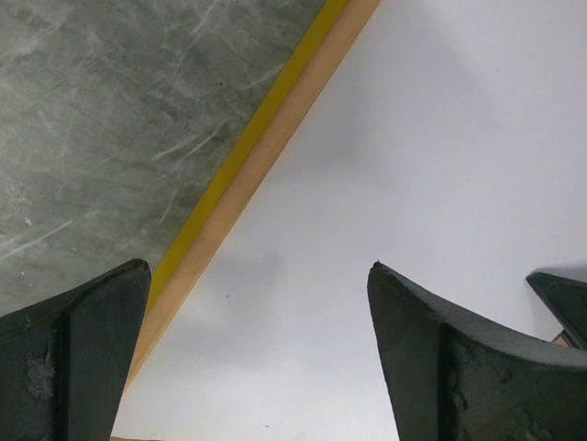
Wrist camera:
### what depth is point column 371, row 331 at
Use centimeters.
That's 31.7cm.

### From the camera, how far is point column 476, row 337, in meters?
0.081m, roughly.

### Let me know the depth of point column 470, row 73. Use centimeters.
Close to 25.5cm.

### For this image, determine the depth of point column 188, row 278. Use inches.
Close to 8.0in.

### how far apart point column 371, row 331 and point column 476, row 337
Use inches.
It's about 9.7in.

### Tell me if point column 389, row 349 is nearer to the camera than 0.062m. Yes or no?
no

